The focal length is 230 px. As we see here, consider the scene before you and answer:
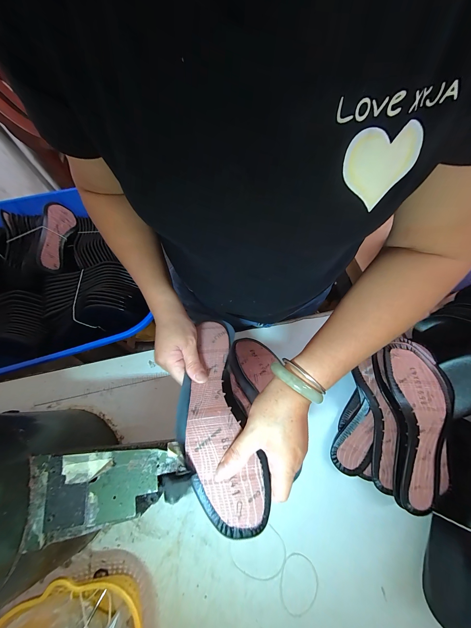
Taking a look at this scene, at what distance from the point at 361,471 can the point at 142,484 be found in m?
0.35

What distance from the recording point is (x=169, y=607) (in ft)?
1.14

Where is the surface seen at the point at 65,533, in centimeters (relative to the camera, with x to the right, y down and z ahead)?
(-18.2, 23.5, 24.5)

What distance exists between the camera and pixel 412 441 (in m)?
0.35

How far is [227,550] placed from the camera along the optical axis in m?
0.37

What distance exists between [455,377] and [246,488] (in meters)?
0.38

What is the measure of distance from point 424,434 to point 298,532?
25.5 cm

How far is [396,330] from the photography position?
0.25 metres

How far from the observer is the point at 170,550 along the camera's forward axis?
14.67 inches

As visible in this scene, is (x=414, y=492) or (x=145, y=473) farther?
(x=414, y=492)

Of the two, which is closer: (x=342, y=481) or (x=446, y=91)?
(x=446, y=91)

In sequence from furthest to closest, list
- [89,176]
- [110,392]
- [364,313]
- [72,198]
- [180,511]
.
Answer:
[72,198], [110,392], [180,511], [89,176], [364,313]

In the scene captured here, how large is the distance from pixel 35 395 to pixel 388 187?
2.099ft

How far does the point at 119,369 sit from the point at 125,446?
24.1 centimetres

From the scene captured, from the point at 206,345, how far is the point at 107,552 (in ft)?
1.24

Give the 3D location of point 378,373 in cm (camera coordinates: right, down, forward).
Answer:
(23.9, 10.0, 38.2)

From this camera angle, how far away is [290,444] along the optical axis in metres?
0.23

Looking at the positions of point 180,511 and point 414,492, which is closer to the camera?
point 414,492

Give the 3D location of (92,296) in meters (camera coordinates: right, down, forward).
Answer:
(-0.312, -0.038, 0.499)

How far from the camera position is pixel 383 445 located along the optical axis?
0.38 m

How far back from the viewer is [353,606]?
34.6cm

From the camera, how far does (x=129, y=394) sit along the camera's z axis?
0.47 meters

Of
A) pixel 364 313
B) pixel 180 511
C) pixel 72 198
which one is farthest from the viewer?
pixel 72 198
